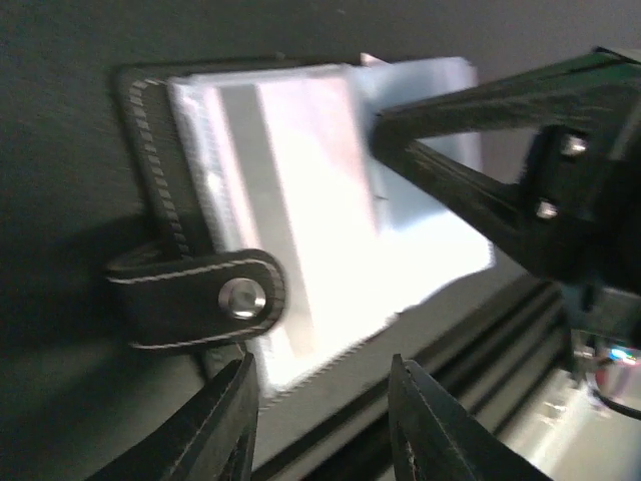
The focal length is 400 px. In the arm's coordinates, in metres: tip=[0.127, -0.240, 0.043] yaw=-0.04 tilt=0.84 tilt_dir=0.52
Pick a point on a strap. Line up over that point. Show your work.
Strap: at (183, 305)
Spot straight below the gripper: (262, 353)
Offset right in the image ≈ -0.027 m
Offset up in the image ≈ 0.020 m
Image right, in the arm's axes = (cos(yaw), sin(yaw)) = (cos(-0.04), sin(-0.04)) = (0.999, -0.040)
Image up, in the arm's axes = (-sin(yaw), cos(yaw)) = (0.040, 0.999)
Move = offset right * image right + offset up * image up = -0.027 * (0.999, -0.040) + 0.020 * (0.040, 0.999) = (-0.026, 0.021) m
Goal = tip + move = (0.127, -0.240) + (-0.026, 0.021) = (0.101, -0.219) m
Length of the move = sqrt((-0.026)^2 + 0.021^2) = 0.033 m
Lined up to begin with (within 0.02 m)? 0.033 >= 0.02, so no
